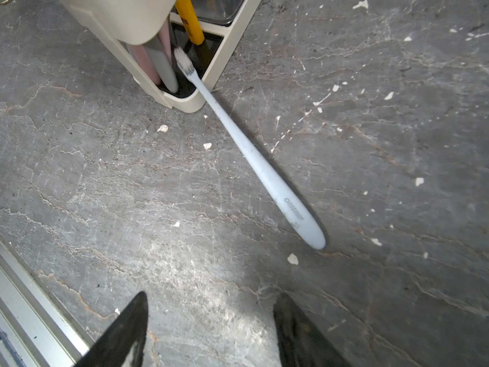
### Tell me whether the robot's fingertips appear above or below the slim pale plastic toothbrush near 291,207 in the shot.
below

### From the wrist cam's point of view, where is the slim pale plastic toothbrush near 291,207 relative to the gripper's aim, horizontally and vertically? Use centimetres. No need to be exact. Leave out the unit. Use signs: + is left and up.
-6, 0

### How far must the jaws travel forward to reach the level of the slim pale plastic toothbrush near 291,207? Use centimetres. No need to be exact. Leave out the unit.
7

